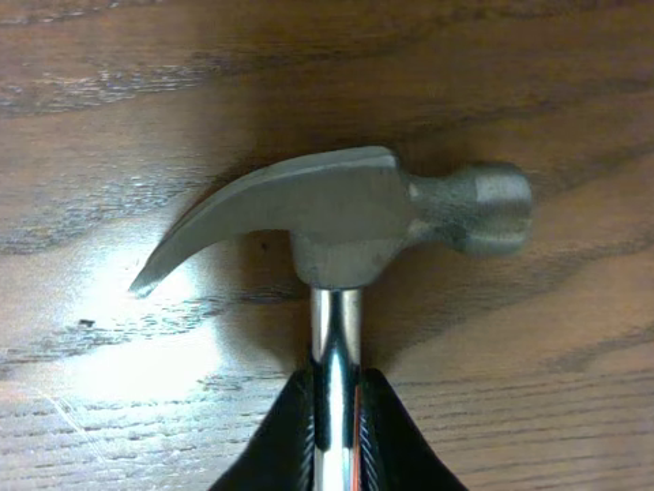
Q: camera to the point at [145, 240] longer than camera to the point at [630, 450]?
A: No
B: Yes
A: A
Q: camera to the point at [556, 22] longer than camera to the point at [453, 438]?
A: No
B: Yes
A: A
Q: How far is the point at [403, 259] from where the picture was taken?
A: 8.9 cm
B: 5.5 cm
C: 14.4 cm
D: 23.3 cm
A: A
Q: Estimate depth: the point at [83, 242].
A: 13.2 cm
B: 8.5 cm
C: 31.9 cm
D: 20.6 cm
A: B
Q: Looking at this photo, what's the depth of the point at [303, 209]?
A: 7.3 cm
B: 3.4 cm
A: A
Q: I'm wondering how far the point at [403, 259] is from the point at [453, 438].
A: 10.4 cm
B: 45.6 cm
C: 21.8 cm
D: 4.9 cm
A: D
